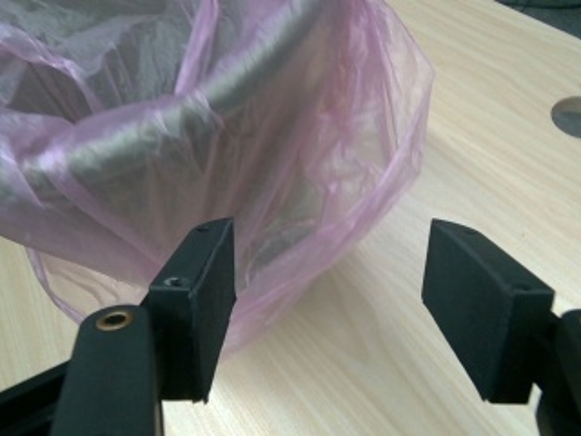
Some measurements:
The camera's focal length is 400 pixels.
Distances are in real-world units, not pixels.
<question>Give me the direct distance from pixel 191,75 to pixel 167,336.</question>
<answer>168 mm.</answer>
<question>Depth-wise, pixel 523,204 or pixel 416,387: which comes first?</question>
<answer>Pixel 416,387.</answer>
